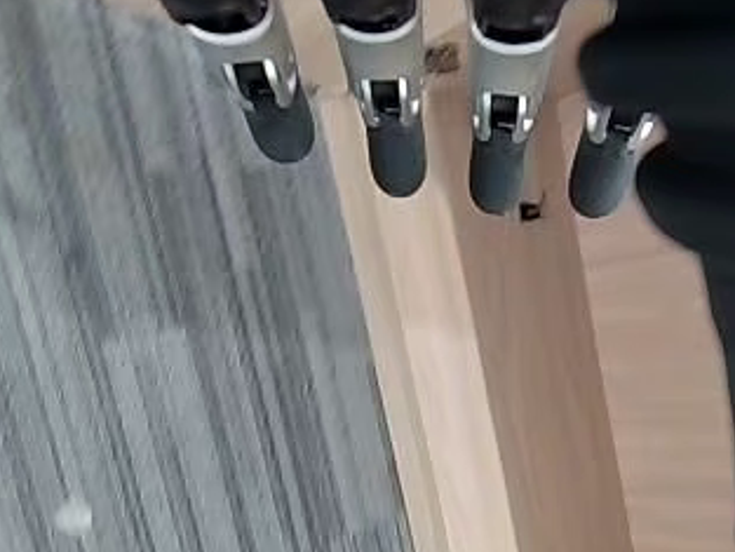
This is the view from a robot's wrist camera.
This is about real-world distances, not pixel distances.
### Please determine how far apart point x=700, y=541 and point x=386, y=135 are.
approx. 88.6cm

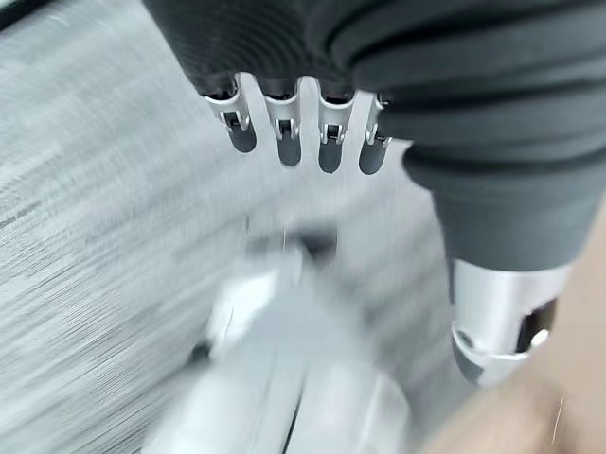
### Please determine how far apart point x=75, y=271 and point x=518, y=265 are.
approx. 68.8cm

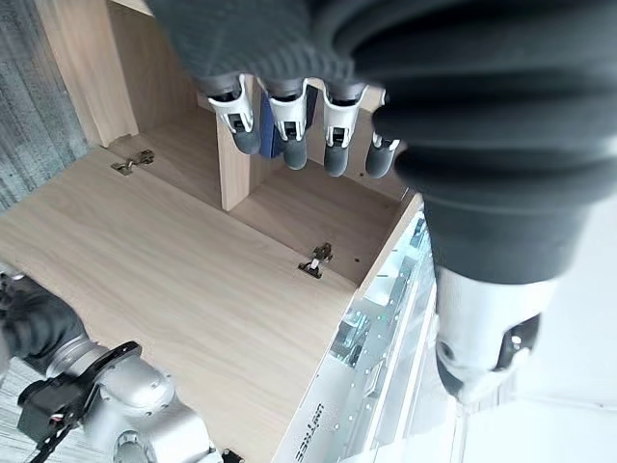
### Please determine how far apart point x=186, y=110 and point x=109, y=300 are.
approx. 60.8cm

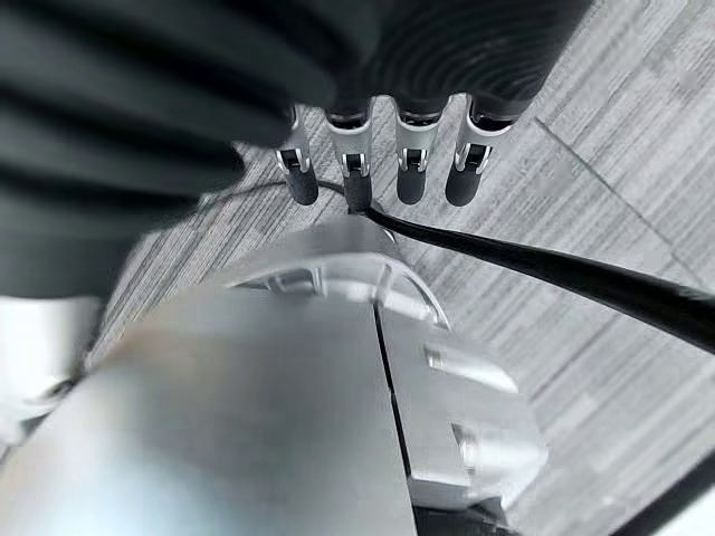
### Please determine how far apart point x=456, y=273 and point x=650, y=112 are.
approx. 36.0cm

